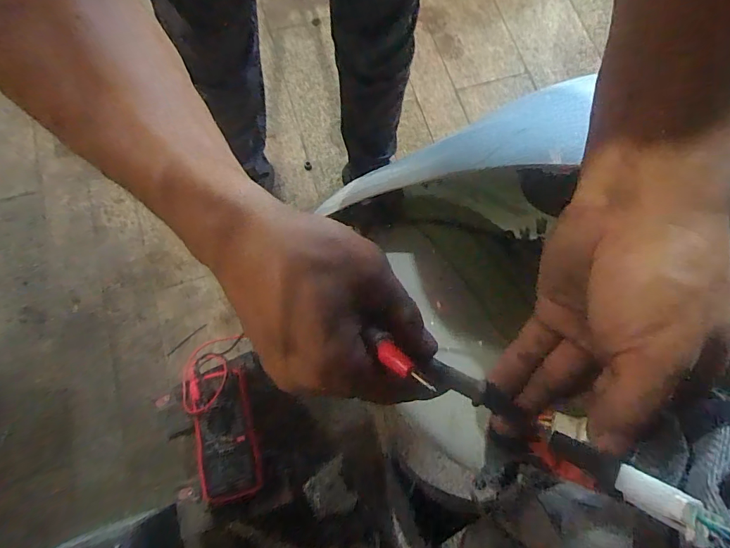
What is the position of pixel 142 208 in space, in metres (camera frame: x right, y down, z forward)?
(-0.496, -0.145, 0.943)

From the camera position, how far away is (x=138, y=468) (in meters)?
0.788

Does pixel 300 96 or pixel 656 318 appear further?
pixel 300 96

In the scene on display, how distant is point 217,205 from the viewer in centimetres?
18.4

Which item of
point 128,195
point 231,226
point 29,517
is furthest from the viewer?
point 128,195

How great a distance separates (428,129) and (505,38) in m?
0.336

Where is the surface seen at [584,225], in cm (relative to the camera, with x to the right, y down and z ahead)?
(9.7, -2.2, 18.7)

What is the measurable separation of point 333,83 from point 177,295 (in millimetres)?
613

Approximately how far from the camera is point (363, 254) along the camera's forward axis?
19.7cm

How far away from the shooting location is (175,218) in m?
0.195

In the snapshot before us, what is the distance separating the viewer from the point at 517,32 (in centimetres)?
108.0

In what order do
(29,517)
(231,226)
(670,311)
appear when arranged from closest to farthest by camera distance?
(670,311) → (231,226) → (29,517)

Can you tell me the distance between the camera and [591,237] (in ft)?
0.600

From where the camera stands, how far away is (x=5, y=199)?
0.898m

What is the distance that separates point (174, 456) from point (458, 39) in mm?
1147

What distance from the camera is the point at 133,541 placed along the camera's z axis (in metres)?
0.646

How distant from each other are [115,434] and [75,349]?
194 mm

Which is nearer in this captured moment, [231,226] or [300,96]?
[231,226]

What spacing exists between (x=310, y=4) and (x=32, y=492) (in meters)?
1.219

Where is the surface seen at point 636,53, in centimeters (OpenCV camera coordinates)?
(12.0, -9.8, 18.8)

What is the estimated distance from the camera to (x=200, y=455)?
2.083 ft

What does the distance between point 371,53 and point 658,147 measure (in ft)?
1.809

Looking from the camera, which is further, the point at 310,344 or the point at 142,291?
the point at 142,291
